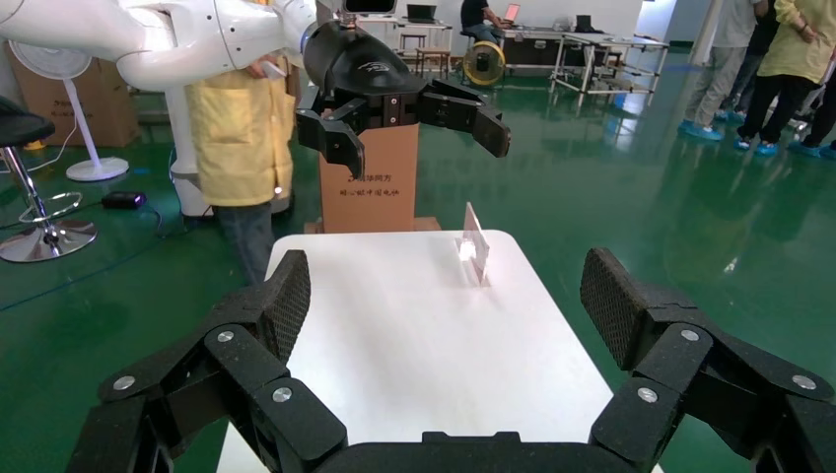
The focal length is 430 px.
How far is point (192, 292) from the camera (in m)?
1.75
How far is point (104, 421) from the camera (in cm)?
7.6
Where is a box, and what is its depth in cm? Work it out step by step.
Pixel: (367, 202)
Endpoints: (320, 180), (415, 177)
Size in the image = √((415 - 320)² + (180 - 177)²) = 95 px
Actual size ≈ 29.7 cm
Depth = focal length × actual size / size in the image = 430 × 29.7 / 95 = 134.4 cm
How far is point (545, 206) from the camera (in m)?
2.48
